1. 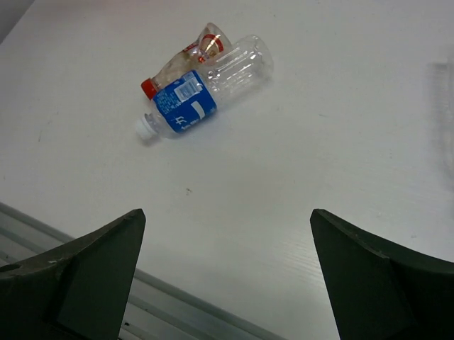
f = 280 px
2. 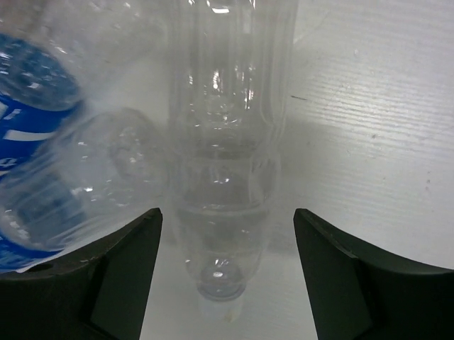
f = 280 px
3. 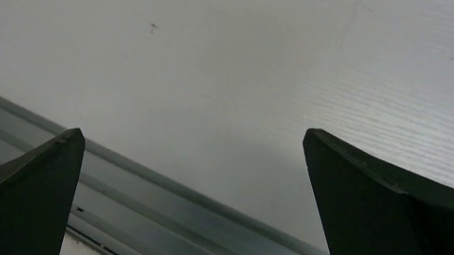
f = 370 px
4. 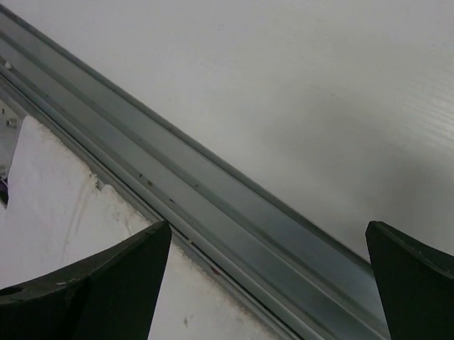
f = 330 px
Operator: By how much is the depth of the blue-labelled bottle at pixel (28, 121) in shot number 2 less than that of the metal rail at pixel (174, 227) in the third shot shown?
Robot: 12.9 cm
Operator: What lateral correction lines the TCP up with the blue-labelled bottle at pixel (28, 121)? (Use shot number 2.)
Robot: 11.7 cm left
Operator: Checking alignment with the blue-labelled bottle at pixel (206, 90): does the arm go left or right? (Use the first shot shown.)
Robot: Left
